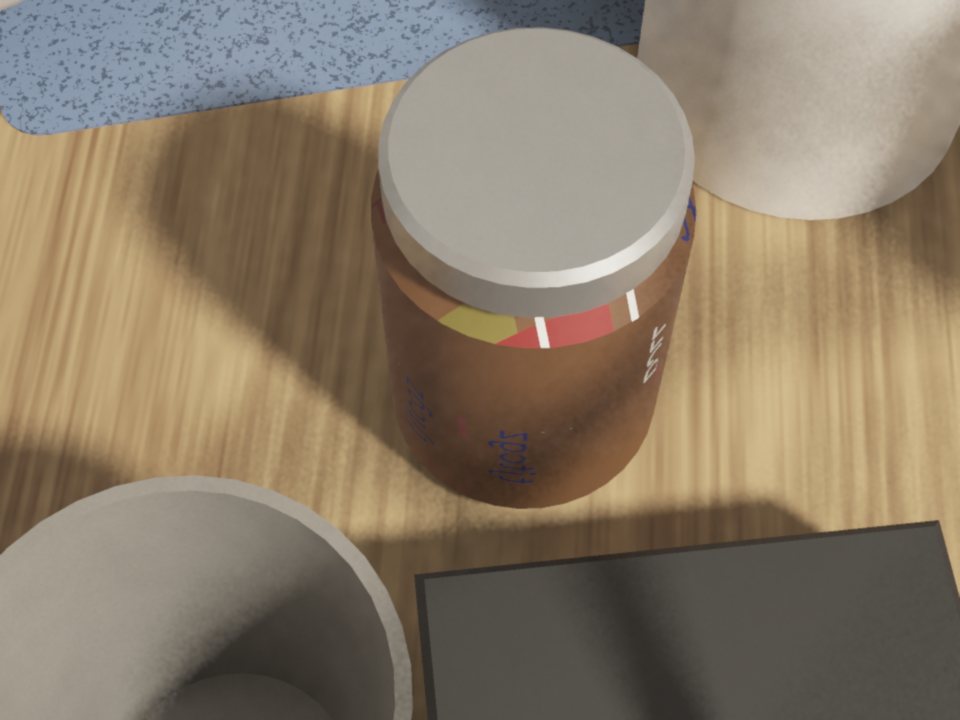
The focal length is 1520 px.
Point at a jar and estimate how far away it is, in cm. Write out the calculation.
Position in the image: (530, 260)
Opposite edges: (377, 268), (686, 268)
Span in the image = 686 - 377 = 309 px
Real span ~ 6.0 cm
Distance = focal length * real span / span in the image = 1520 * 6.0 / 309 = 29.5 cm
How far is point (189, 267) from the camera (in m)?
0.393
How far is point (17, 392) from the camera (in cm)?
37.7
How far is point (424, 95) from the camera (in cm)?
28.7
